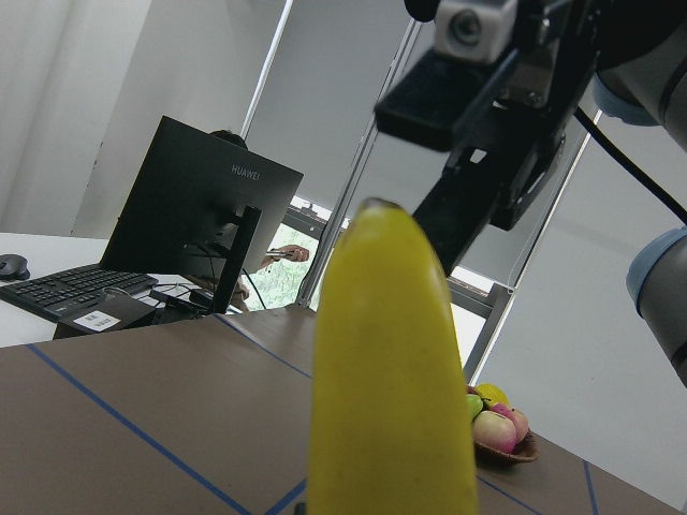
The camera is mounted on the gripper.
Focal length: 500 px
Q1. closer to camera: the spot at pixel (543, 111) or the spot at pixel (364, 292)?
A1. spot at pixel (364, 292)

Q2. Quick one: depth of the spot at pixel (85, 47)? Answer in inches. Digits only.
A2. 79.6

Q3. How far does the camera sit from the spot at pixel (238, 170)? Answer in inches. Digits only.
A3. 44.5

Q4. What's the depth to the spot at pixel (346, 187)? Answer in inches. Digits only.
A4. 52.9

